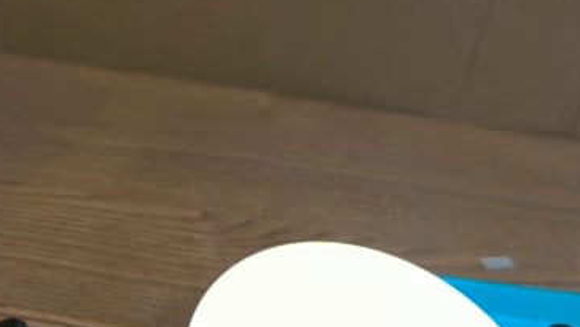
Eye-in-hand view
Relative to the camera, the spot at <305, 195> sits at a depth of 0.44 m.
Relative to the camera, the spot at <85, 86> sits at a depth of 0.56 m.
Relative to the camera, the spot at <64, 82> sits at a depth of 0.56 m.
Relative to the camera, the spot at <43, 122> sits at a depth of 0.48 m.
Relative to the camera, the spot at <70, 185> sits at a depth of 0.40 m.
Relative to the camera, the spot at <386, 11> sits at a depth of 0.56 m.
